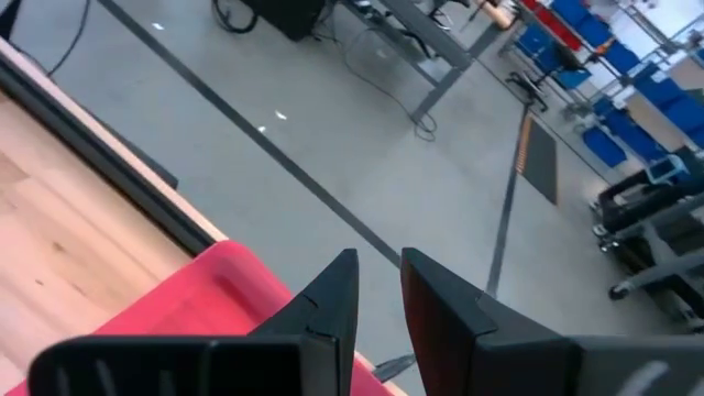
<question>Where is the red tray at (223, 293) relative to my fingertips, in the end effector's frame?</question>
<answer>left 12.6 cm, down 13.8 cm, forward 17.9 cm</answer>
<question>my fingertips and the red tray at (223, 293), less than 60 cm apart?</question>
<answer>yes</answer>
